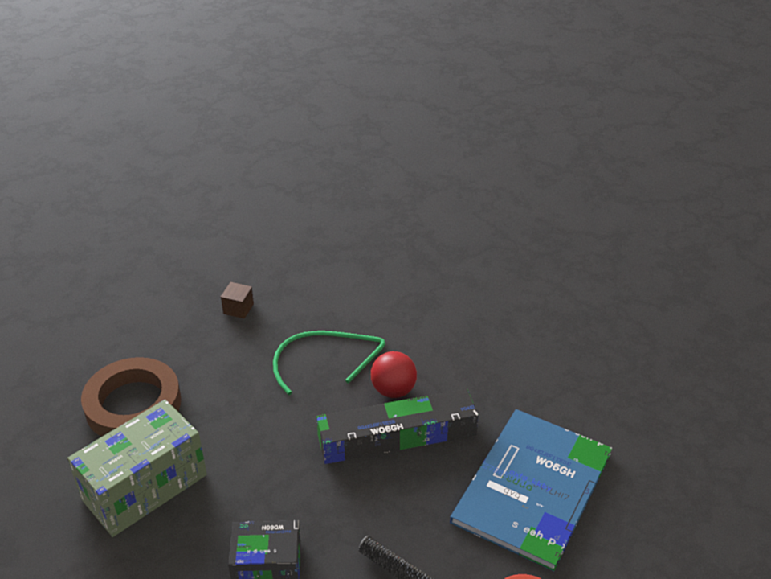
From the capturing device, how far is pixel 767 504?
1.044m

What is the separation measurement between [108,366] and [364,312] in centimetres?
34.0

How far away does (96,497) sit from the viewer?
975 millimetres

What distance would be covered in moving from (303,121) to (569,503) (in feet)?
2.915

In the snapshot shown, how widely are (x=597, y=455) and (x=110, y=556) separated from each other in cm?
54.9

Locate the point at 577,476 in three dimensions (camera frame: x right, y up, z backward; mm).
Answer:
(216, -210, -1058)

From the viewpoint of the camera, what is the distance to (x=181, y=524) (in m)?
1.023

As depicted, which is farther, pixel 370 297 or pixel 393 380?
pixel 370 297

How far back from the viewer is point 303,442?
1.109m

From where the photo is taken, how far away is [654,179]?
4.990 feet

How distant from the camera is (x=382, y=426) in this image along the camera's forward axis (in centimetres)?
108.0

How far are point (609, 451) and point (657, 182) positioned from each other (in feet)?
1.935

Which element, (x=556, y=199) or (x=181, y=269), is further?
(x=556, y=199)

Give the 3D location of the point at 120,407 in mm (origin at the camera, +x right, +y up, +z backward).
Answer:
(-324, -144, -1150)

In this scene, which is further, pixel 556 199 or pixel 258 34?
pixel 258 34

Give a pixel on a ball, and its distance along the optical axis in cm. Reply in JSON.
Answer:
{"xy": [393, 375], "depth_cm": 112.5}

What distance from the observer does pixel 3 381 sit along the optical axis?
3.879ft

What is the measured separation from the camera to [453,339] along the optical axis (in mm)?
1241
